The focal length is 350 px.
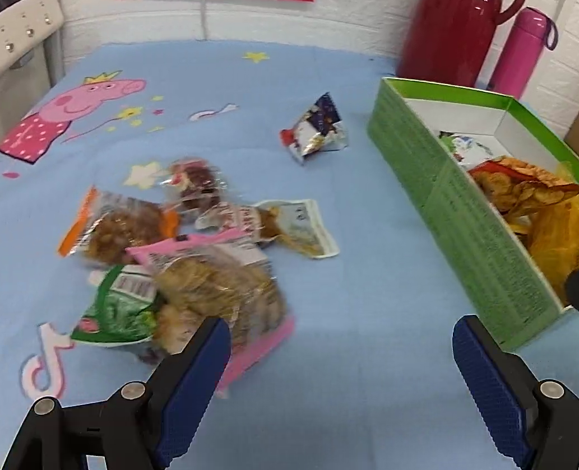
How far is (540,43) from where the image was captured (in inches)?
14.63

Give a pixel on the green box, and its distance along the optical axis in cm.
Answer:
(457,198), 23.6 cm

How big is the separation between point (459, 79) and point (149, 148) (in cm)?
45.5

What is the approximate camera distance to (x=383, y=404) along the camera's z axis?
7.19 inches

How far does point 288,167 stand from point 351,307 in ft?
0.491

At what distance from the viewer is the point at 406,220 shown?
0.285m

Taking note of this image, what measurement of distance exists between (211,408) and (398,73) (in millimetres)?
544

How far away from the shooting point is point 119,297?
0.560 ft

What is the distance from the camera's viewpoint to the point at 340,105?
1.341ft

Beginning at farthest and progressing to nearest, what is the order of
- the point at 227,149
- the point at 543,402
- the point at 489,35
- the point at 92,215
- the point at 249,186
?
the point at 489,35
the point at 227,149
the point at 249,186
the point at 92,215
the point at 543,402

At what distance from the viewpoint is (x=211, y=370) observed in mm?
97

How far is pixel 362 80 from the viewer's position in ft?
1.560

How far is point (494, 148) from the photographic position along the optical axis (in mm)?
391

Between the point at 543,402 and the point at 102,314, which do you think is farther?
the point at 102,314

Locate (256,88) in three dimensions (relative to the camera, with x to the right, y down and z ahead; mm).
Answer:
(-47, -188, 420)

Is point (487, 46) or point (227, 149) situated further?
point (487, 46)

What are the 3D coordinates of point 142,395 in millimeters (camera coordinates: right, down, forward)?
(-38, 39, 74)
